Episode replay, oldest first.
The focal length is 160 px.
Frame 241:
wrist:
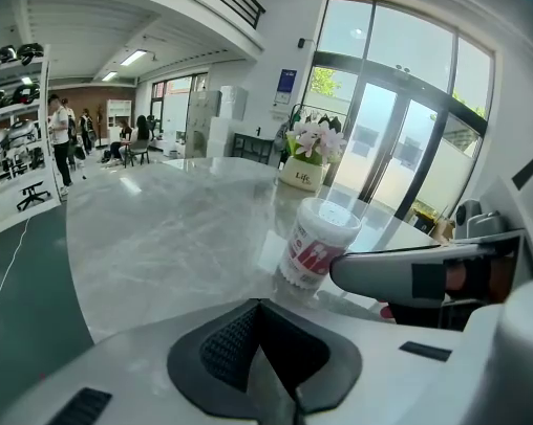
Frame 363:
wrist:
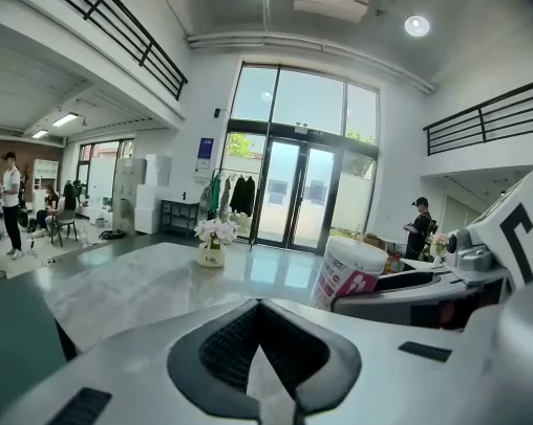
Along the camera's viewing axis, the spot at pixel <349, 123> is 10.5 ft out.
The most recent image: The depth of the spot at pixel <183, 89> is 9.7 ft.
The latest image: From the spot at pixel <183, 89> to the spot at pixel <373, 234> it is 17.4 ft.
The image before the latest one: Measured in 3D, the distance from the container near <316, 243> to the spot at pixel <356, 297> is 0.3 ft.
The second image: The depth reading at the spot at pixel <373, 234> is 9.6 ft.
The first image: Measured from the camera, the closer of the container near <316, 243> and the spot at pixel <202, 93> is the container near <316, 243>.
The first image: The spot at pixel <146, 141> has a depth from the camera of 8.5 ft.
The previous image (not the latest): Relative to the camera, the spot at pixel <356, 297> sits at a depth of 0.5 ft.
